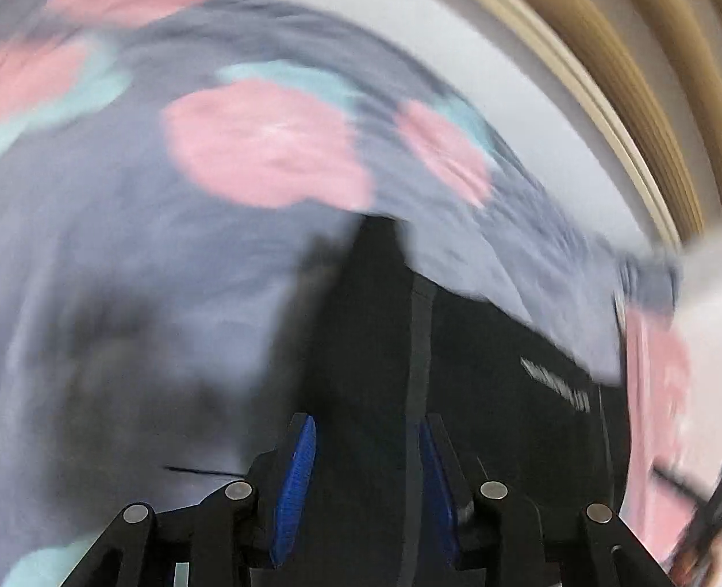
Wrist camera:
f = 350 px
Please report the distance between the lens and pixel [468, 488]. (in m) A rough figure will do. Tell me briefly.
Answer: The z-distance from the camera to pixel [468, 488] is 0.07 m.
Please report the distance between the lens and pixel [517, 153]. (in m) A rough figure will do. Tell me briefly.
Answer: The z-distance from the camera to pixel [517, 153] is 0.72 m.
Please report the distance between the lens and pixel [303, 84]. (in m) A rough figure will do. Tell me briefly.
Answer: The z-distance from the camera to pixel [303, 84] is 0.41 m.
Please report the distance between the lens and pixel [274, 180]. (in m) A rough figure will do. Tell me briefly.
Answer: The z-distance from the camera to pixel [274, 180] is 0.31 m.
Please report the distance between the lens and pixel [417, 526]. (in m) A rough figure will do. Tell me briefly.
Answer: The z-distance from the camera to pixel [417, 526] is 0.18 m.
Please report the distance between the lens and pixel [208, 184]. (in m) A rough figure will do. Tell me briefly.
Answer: The z-distance from the camera to pixel [208, 184] is 0.27 m.
